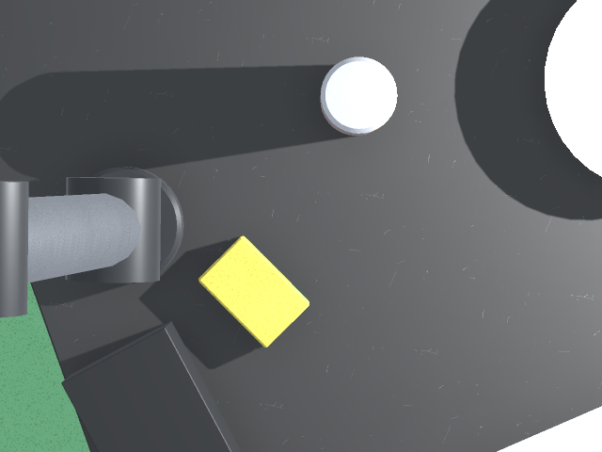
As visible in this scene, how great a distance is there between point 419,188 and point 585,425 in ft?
0.865

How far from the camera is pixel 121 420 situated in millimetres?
1643

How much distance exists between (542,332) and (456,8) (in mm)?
310

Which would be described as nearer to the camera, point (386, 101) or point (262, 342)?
point (386, 101)

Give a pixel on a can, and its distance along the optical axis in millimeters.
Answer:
(357, 96), 1583 millimeters

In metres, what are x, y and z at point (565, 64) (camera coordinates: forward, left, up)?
(1.681, -0.242, 0.147)

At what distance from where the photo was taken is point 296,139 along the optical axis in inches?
67.21

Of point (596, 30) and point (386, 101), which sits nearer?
point (386, 101)

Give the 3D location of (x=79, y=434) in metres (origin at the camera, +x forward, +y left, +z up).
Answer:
(2.414, 0.290, -0.273)

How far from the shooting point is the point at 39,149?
5.609 feet

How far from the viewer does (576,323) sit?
5.612 ft

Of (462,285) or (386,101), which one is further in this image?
(462,285)

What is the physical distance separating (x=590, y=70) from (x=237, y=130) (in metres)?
0.330

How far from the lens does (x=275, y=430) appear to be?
171.6 cm

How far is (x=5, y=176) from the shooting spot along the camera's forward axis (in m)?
1.711

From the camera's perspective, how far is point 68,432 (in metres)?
2.414

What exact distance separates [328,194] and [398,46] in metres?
0.151

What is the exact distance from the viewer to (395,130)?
170.6cm
